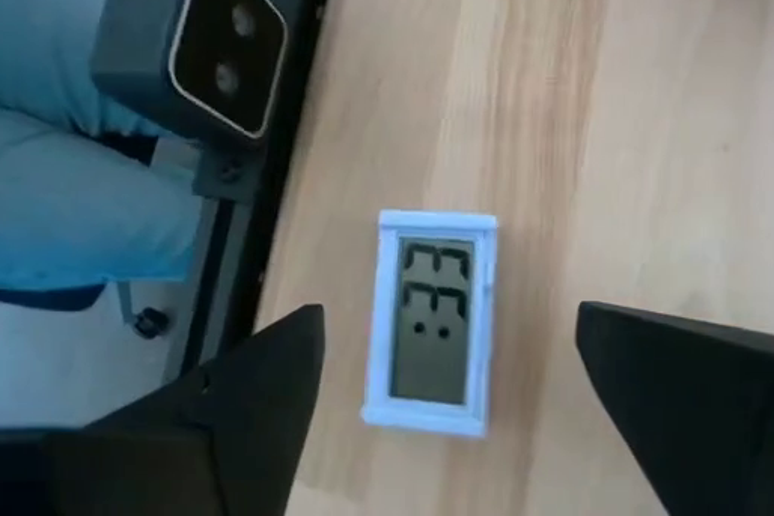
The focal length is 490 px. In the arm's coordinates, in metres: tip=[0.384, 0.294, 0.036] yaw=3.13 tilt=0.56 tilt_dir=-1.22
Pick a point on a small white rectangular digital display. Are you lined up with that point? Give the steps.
Small white rectangular digital display: at (434, 319)
Where the gripper would land: (472, 324)
Error right in the image ≈ -0.011 m
Error up in the image ≈ 0.001 m
Image right, in the arm's axes = (cos(yaw), sin(yaw)) = (cos(3.13), sin(3.13)) = (-1.000, 0.012)
Image up, in the arm's axes = (-sin(yaw), cos(yaw)) = (-0.012, -1.000)
Move = error right · image right + error up · image up = -0.011 · (-1.000, 0.012) + 0.001 · (-0.012, -1.000) = (0.011, -0.001) m
New position = tip + move = (0.384, 0.294) + (0.011, -0.001) = (0.395, 0.293) m
Length of the move = √(0.011² + (-0.001)²) = 0.011 m
Lined up (within 0.02 m)? 0.011 < 0.02, so yes
